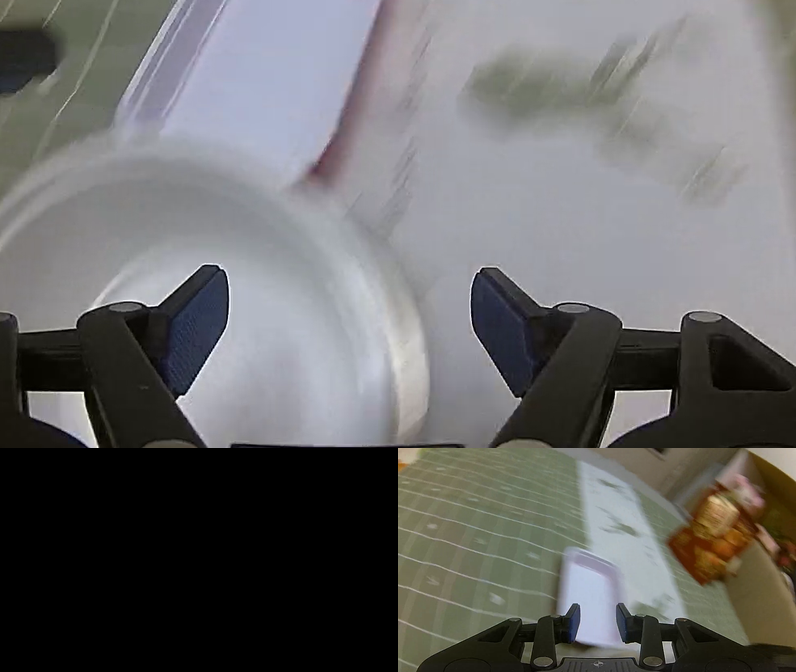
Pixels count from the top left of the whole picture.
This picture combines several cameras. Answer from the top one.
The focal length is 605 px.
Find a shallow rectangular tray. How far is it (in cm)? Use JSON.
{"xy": [274, 50], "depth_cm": 35.0}
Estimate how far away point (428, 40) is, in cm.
34.5
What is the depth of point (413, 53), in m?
0.342
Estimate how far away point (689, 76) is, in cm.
31.2
